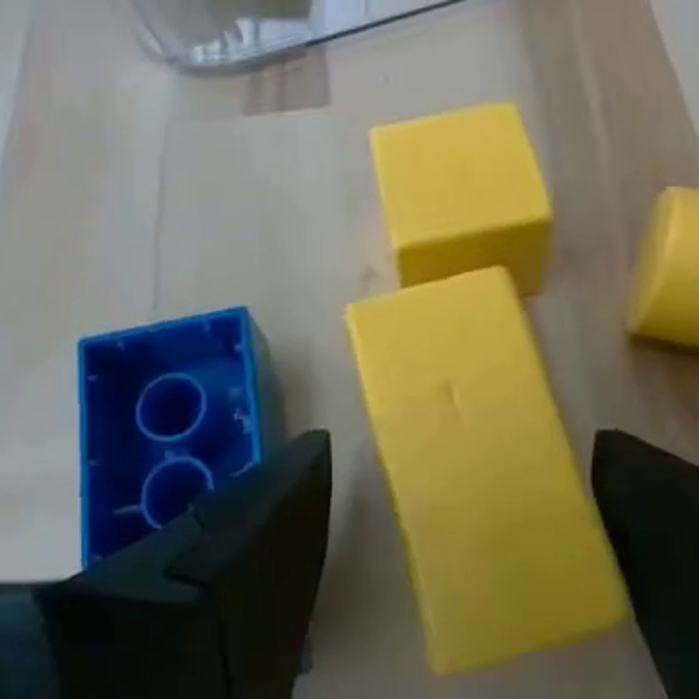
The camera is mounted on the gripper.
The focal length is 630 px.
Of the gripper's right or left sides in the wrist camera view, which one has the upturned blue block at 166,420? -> left
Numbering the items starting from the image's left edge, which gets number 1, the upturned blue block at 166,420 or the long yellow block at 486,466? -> the upturned blue block
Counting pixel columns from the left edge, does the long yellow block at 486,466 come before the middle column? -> no
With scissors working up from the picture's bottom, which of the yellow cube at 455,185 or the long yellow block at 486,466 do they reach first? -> the long yellow block
